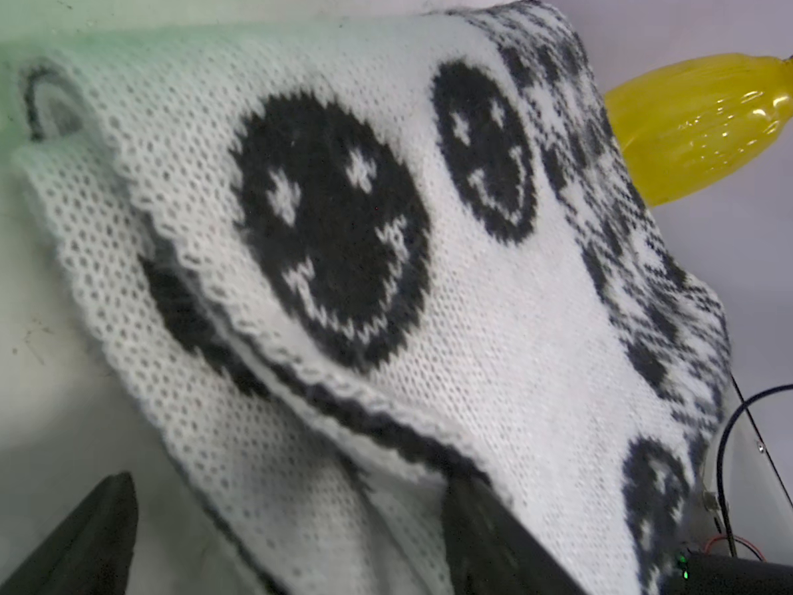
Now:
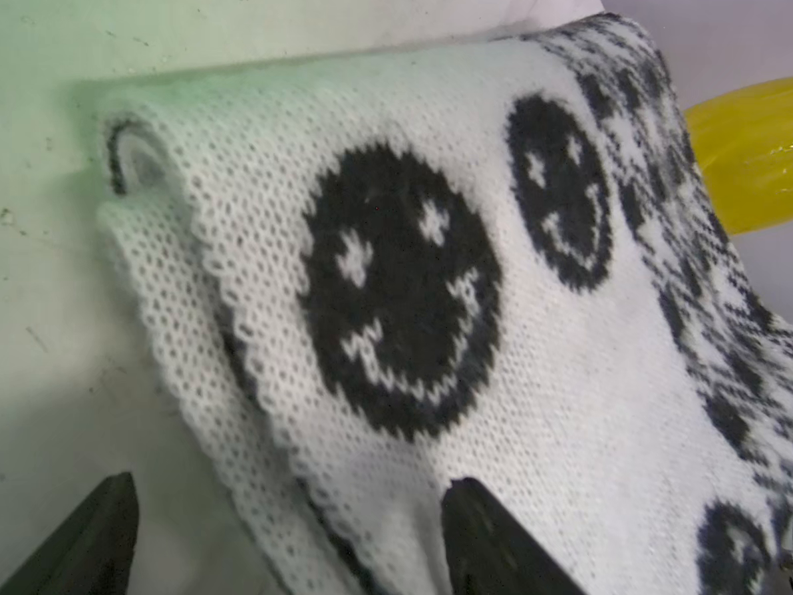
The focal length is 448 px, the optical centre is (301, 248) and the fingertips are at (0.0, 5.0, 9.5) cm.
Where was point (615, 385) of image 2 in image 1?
[542, 330]
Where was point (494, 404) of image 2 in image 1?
[425, 344]
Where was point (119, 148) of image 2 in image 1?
[36, 99]
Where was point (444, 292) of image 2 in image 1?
[373, 237]
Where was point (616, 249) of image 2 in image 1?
[540, 207]
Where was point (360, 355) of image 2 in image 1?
[298, 288]
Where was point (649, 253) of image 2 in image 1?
[572, 213]
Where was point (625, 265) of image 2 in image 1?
[549, 222]
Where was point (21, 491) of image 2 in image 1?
out of view
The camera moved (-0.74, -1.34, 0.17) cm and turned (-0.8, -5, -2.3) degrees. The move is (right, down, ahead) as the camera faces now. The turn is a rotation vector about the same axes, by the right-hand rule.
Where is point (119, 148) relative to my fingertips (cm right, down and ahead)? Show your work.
Match in image 1: (36, 99)
Lens distortion: small
Without the rotation = (36, 99) rotated by (0.8, 5, 2.3) degrees = (91, 90)
Shift in y = 90 - 148 = -58 px
Pixels from centre = 90 - 248 = -158 px
Depth = (focal length * move down - pixels from centre * move ahead) / shift = (448 * (-1.34) - (-158) * 0.17) / (-58) = (-600.32 - (-26.86)) / (-58) = -573.46 / (-58) = 9.9 cm
Right of the camera = (x - centre x) * depth / focal length = (119 - 301) * 9.9 / 448 = -4.0 cm
Down from the camera = (y - centre y) * depth / focal length = (148 - 248) * 9.9 / 448 = -2.2 cm
Offset = (right, down, depth) - fingertips = (-4.0, -2.2, 9.9) - (0.0, 5.0, 9.5) = (-4.0, -7.2, 0.4) cm
If I closed now, would that point be between the fingertips? no
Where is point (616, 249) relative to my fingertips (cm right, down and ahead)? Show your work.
Match in image 1: (540, 207)
Lens distortion: small, but non-square pixels can throw off triangulation
Depth by eye: about 17.2 cm
Right of the camera = (x - centre x) * depth / focal length = (616 - 301) * 17.2 / 448 = 12.1 cm
Down from the camera = (y - centre y) * depth / focal length = (249 - 248) * 17.2 / 448 = 0.0 cm
Offset = (right, down, depth) - fingertips = (12.1, 0.0, 17.2) - (0.0, 5.0, 9.5) = (12.1, -5.0, 7.7) cm
If I closed now, would that point be between the fingertips? no
